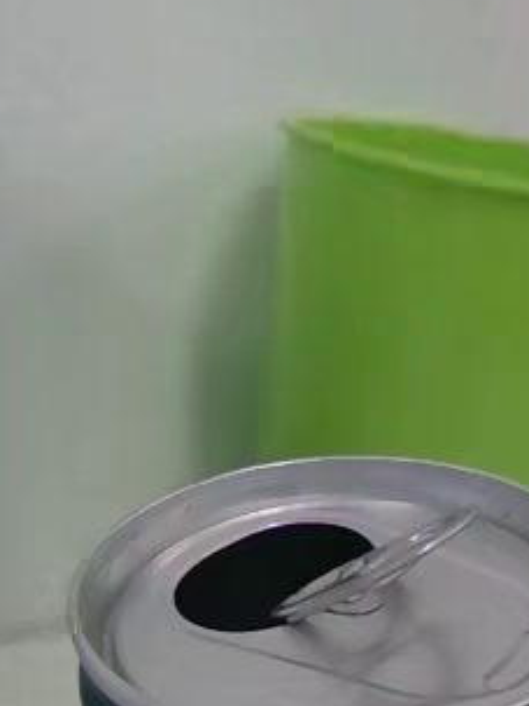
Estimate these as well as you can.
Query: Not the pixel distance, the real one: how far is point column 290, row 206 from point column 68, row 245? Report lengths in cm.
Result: About 8.8 centimeters
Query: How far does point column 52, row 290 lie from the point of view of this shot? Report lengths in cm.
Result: About 35.4 centimeters
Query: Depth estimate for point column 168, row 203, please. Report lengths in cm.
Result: About 36.3 centimeters
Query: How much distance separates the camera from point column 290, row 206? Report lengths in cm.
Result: About 31.5 centimeters
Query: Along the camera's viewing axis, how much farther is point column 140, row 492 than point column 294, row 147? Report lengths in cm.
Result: About 9.0 centimeters
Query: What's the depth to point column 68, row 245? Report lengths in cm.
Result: About 35.2 centimeters
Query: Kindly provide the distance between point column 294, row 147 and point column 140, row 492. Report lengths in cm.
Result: About 16.7 centimeters
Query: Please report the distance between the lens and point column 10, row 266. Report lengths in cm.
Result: About 34.5 centimeters
